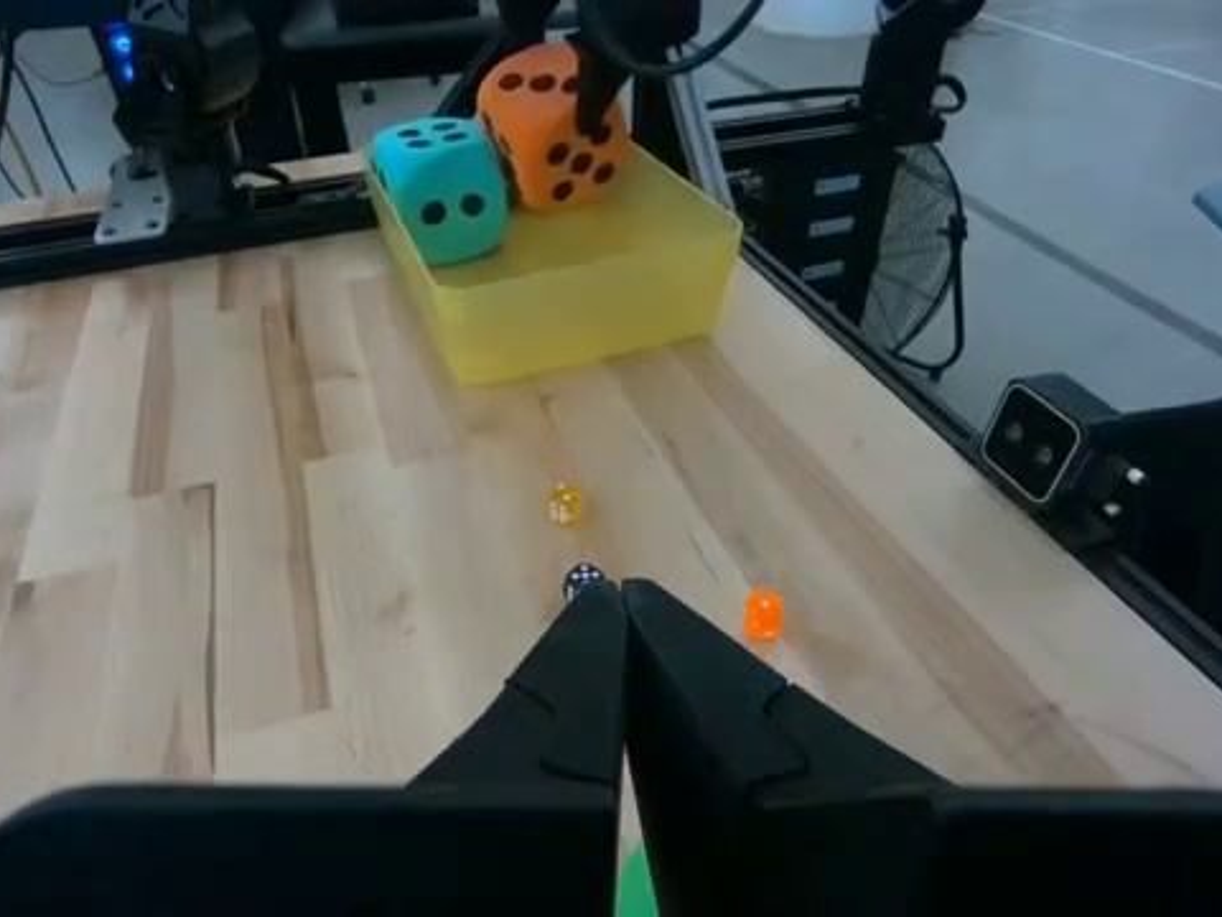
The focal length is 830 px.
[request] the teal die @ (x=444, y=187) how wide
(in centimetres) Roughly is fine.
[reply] about 8cm
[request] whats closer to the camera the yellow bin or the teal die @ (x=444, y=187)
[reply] the yellow bin
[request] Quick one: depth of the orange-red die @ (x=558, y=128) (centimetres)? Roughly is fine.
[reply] about 54cm
